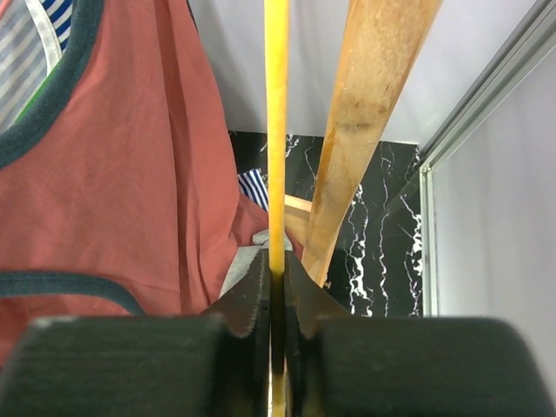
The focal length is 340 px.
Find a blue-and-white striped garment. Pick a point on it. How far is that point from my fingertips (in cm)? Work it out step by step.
Where the fingertips would meet: pixel (277, 256), depth ≈ 14.9 cm
Blue-and-white striped garment: pixel (252, 184), depth ≈ 49.9 cm
Forward = object depth − fingertip depth = 49.9 − 14.9 = 35.0 cm
Right of the fingertips ≈ -4.1 cm
Down from the fingertips ≈ -6.0 cm
Straight-line distance = √(forward² + right² + down²) = √(35.0² + (-4.1)² + (-6.0)²) = 35.7 cm
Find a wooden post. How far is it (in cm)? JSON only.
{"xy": [385, 34], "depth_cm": 6.7}
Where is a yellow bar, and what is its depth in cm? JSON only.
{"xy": [279, 160], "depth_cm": 9.7}
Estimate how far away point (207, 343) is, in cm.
3.2
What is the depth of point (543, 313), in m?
0.308
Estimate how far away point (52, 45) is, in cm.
28.3
